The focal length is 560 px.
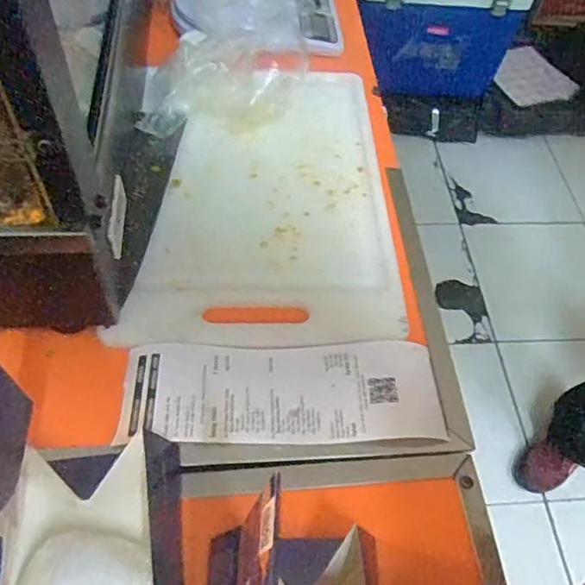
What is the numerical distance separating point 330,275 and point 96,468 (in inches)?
9.14

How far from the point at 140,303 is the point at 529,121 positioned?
5.710 ft

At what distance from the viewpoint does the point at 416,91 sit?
165.5cm

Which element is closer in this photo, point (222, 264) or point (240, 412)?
point (240, 412)

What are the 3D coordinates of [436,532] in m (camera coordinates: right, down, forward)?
(0.097, 0.162, 0.379)

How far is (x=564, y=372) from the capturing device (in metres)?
1.36

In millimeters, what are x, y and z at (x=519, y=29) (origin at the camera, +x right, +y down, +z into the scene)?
(632, -731, 1567)

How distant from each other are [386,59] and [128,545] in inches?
59.22

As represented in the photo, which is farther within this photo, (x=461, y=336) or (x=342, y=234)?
(x=461, y=336)

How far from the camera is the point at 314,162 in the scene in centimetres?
54.6

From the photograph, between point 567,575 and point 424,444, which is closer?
point 424,444

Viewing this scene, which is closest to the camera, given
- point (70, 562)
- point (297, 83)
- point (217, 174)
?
point (70, 562)

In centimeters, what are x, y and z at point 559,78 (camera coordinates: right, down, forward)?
(84.1, -67.2, 177.3)

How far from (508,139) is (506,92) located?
0.497 ft

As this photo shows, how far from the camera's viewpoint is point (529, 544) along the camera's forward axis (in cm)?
121.2

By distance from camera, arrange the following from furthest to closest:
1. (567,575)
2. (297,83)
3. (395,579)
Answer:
(567,575)
(297,83)
(395,579)

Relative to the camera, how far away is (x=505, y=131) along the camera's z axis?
1830 millimetres

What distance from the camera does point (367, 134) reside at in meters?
0.57

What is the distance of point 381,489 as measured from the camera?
39.3 cm

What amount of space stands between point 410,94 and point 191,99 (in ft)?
4.19

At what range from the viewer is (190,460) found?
0.39 m

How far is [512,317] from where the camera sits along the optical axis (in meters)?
1.48

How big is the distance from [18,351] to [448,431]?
31.8 centimetres
